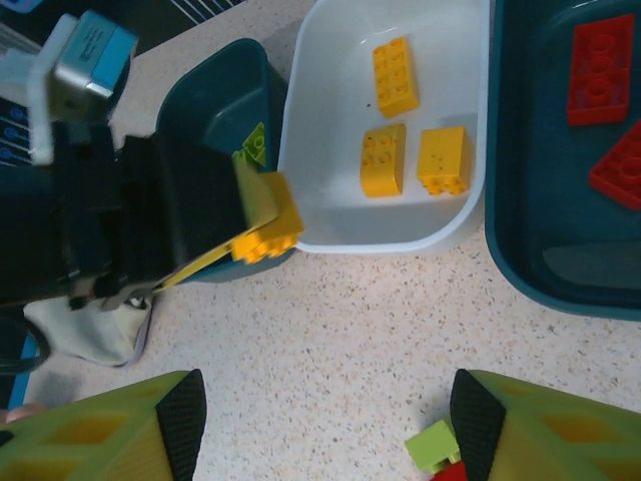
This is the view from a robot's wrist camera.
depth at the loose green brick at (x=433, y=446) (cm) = 24.2
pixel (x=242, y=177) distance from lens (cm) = 18.5
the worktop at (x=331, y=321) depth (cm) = 34.0
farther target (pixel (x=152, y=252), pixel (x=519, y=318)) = pixel (x=519, y=318)
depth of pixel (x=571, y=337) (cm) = 24.3
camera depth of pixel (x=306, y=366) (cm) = 34.2
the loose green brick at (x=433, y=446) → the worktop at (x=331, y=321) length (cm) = 13.0
